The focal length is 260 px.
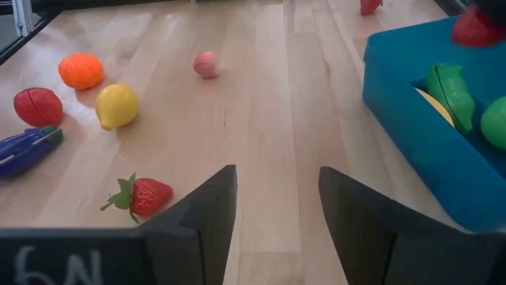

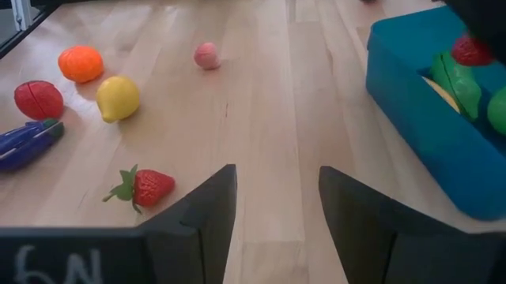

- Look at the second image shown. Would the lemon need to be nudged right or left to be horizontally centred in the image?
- Right.
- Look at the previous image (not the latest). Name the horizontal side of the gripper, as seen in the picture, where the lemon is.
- Left.
